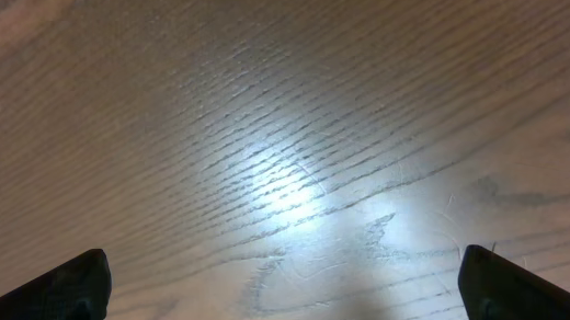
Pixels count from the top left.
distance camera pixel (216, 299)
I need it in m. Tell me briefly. From the viewpoint of this photo, pixel (216, 299) is 0.251 m away.
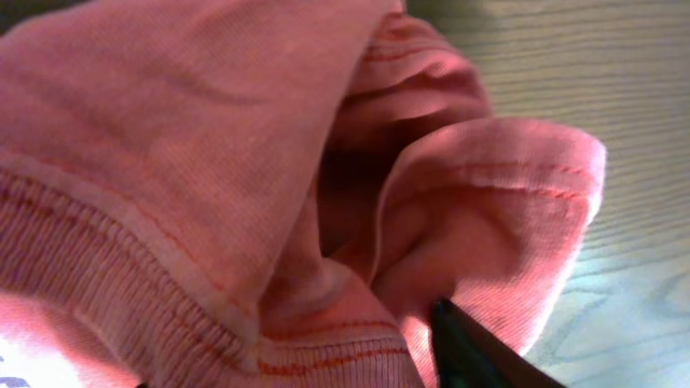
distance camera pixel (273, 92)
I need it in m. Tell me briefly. From the viewpoint of this photo, pixel (273, 92) is 0.075 m away.
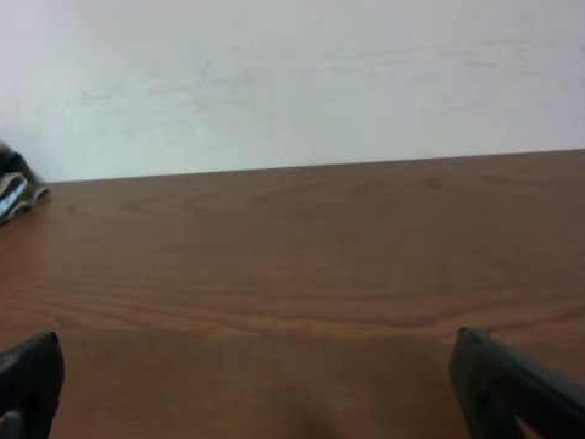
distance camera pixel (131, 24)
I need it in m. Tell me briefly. From the viewpoint of this photo, pixel (131, 24) is 0.530 m away.
